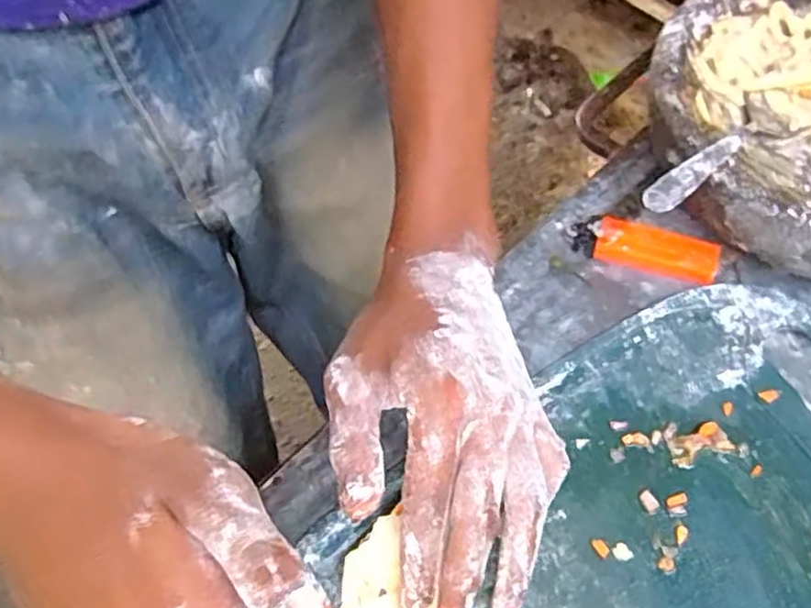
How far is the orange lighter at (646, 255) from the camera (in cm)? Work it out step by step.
Endpoints: (572, 229), (720, 266)
Real span ~ 8.2 cm
Span in the image = sqrt((720 - 572)**2 + (266 - 229)**2) = 153 px
Focal length ~ 730 px
Distance from the camera = focal length * real span / span in the image = 730 * 8.2 / 153 = 39.1 cm
